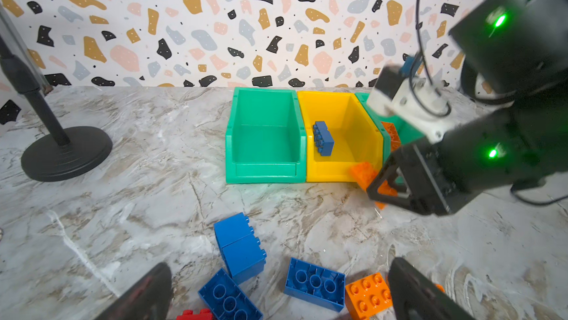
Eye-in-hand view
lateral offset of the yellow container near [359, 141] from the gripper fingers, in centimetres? Right: 14.5 centimetres
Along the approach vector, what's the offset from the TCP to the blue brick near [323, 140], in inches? About 11.7 inches
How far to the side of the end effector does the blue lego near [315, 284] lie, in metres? Right: 0.040 metres
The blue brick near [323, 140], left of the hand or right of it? Right
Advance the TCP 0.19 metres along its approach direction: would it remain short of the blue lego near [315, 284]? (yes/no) No
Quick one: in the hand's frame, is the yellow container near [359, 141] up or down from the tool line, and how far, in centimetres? Down: 8.7 centimetres
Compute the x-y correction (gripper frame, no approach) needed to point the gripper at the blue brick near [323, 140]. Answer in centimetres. Right: 8.0 centimetres; down: 8.3 centimetres
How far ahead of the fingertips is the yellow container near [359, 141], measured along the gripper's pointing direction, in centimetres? About 30.0 centimetres
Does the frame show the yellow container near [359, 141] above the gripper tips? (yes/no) Yes
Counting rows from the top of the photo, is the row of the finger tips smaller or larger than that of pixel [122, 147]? Larger
